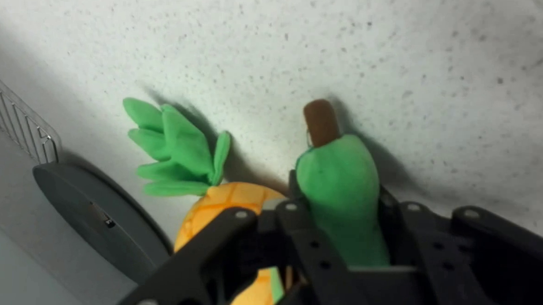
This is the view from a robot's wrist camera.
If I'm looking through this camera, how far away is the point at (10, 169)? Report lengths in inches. The camera sees the point at (10, 169) at a depth of 21.2 inches.
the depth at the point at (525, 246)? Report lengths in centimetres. The distance from the camera to the point at (525, 246) is 10.3 centimetres.
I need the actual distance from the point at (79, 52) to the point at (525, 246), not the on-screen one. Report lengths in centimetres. The 3D distance between the point at (79, 52) and the point at (525, 246) comes to 28.8 centimetres.
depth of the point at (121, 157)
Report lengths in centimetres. The distance between the lens and the point at (121, 157) is 33.5 centimetres.
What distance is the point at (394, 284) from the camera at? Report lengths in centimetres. The distance between the lens and the point at (394, 284) is 9.1 centimetres.
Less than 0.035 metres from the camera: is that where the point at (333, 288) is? no
